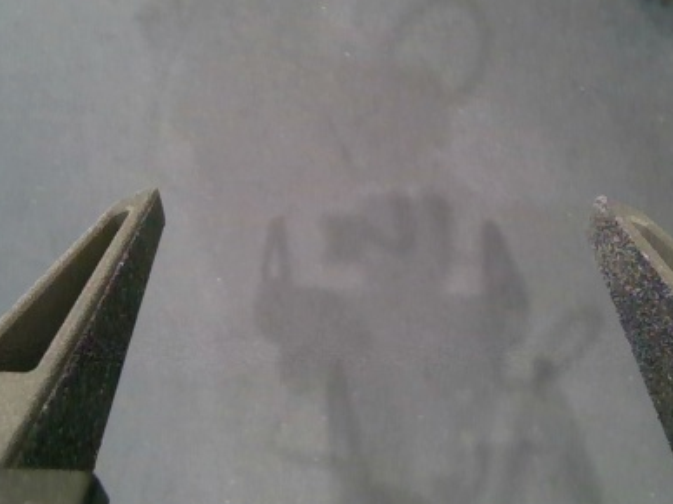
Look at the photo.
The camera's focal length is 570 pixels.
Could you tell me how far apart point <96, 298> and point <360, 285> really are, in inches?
7.8
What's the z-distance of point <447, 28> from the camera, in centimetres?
26.3
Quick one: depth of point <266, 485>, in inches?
11.6
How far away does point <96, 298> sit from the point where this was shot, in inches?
3.5
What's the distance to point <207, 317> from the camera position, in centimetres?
28.7
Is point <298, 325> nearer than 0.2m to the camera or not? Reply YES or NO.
NO
